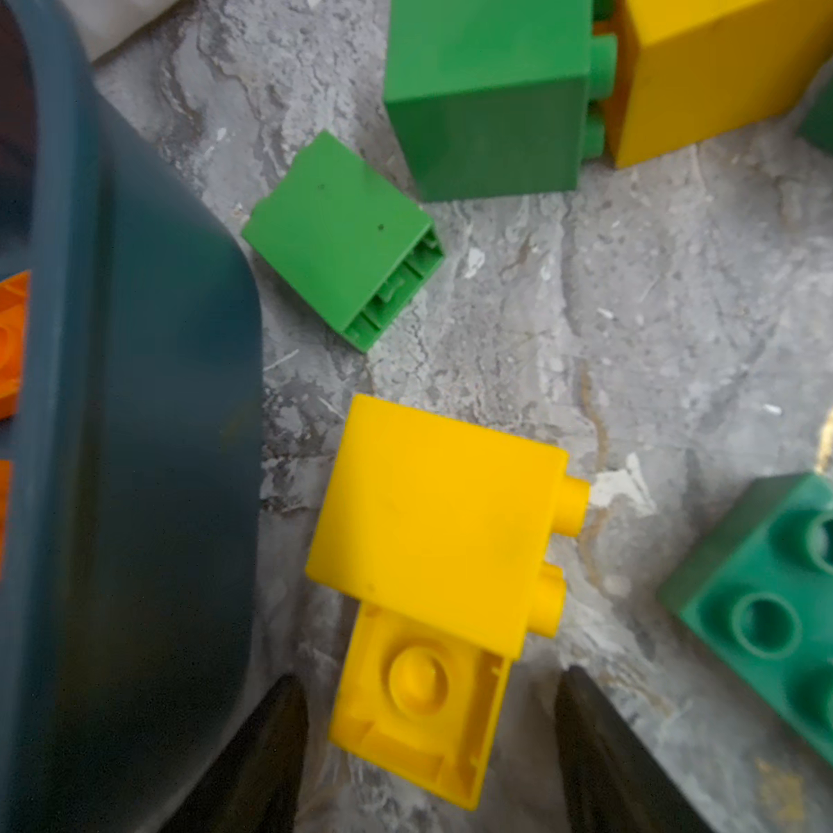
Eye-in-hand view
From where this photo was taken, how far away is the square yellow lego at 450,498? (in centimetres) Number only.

7.7

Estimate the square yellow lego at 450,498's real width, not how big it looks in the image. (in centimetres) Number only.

3.8

